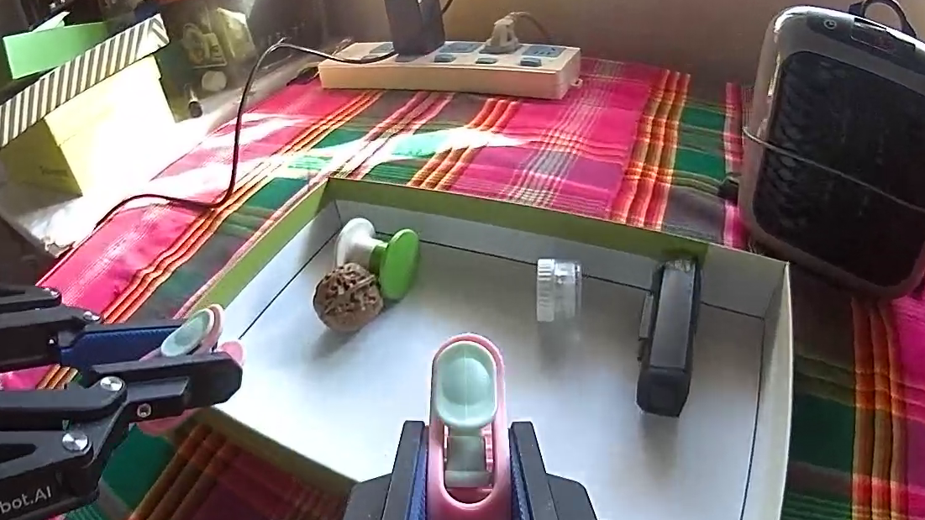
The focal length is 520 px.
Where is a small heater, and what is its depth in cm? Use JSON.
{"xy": [859, 121], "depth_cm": 16.6}
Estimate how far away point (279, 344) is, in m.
0.24
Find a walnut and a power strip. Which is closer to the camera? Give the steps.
Walnut: pixel (346, 299), depth ≈ 22.2 cm
Power strip: pixel (538, 71), depth ≈ 38.8 cm
Depths: 22.2 < 38.8
Closer to the camera: walnut
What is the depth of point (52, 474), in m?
0.09
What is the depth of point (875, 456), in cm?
15.6
